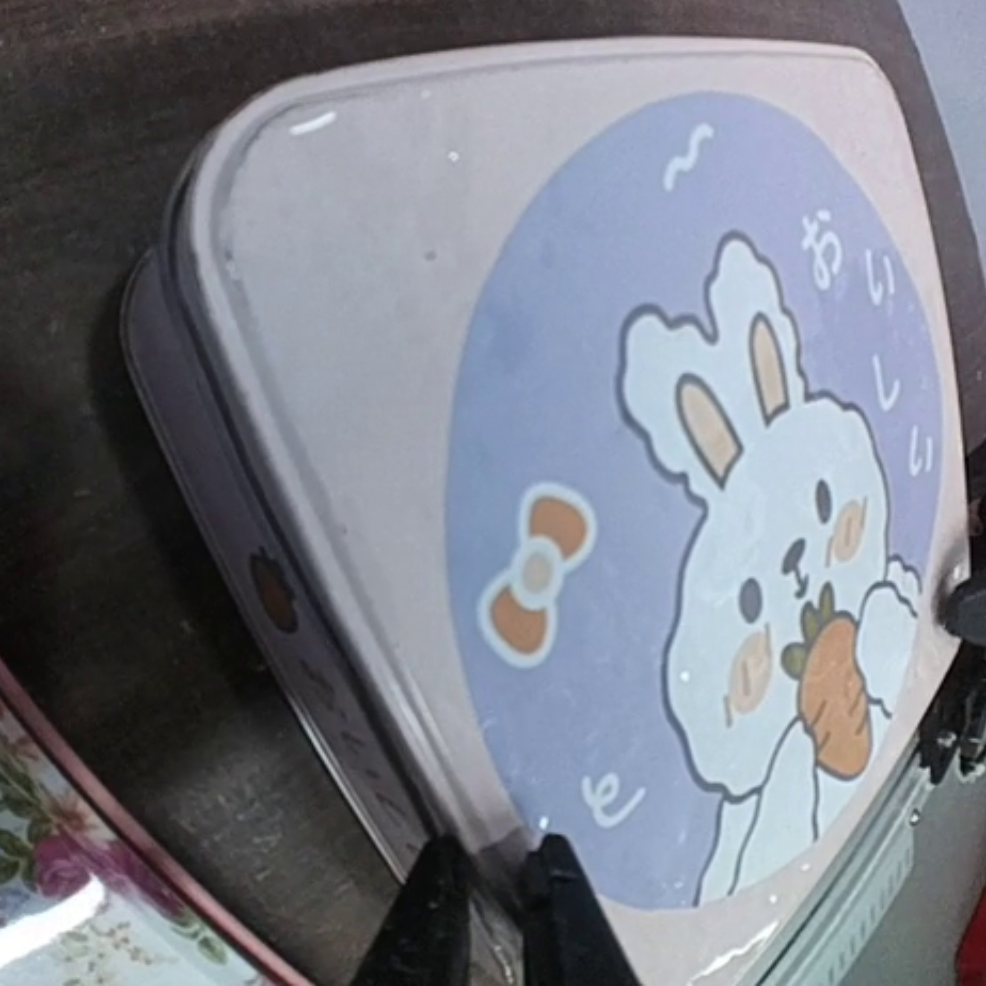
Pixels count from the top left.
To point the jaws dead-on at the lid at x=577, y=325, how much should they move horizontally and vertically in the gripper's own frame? It's 1.1 cm to the right and 6.8 cm up in the gripper's frame.
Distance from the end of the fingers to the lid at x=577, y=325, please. Close to 7.7 cm.
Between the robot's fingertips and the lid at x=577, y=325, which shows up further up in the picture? The lid at x=577, y=325 is further up in the picture.
